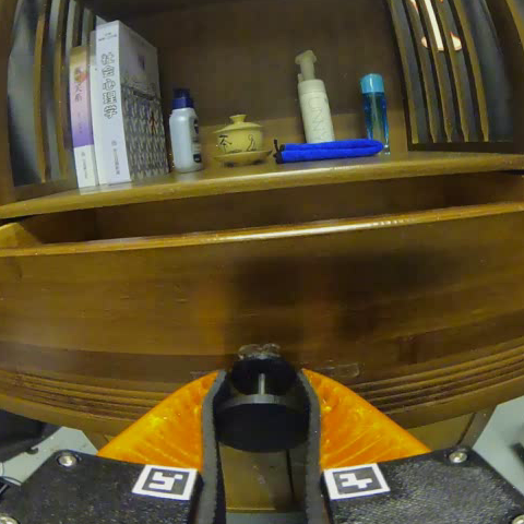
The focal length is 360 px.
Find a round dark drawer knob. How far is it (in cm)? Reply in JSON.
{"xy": [260, 409], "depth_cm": 10.8}
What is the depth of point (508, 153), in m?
0.30
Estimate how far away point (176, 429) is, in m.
0.09
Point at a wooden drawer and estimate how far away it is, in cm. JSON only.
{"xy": [273, 299], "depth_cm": 14.3}
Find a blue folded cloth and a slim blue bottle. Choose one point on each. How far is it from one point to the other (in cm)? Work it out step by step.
Blue folded cloth: at (330, 150), depth ≈ 44.5 cm
Slim blue bottle: at (373, 110), depth ≈ 49.3 cm
Offset across the image ≈ 11.8 cm
Depth offset = 49.3 − 44.5 = 4.8 cm
Straight-line distance = √(offset across the image² + depth offset²) = √(11.8² + 4.8²) = 12.7 cm
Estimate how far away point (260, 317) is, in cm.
14.6
